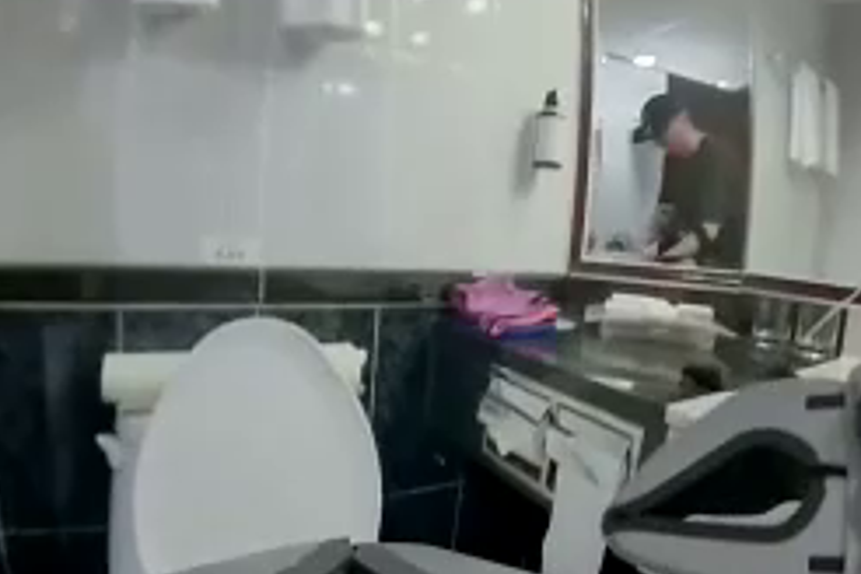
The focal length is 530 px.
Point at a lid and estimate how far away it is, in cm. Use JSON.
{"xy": [257, 453], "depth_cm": 71.9}
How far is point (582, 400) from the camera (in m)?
0.694
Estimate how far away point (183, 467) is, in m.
0.666
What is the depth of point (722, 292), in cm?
101.7
